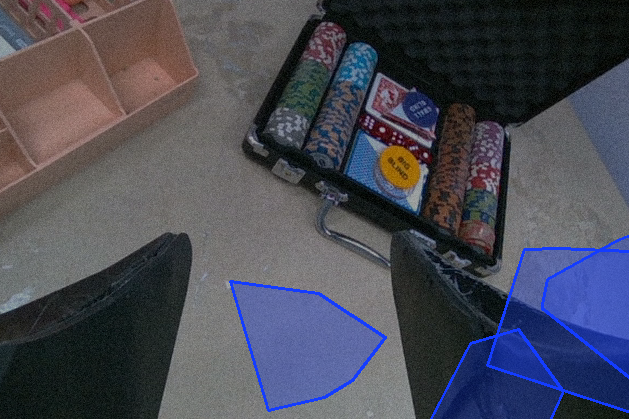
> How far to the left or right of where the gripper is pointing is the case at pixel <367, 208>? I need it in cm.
right by 6
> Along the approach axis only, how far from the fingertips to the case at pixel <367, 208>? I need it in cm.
20
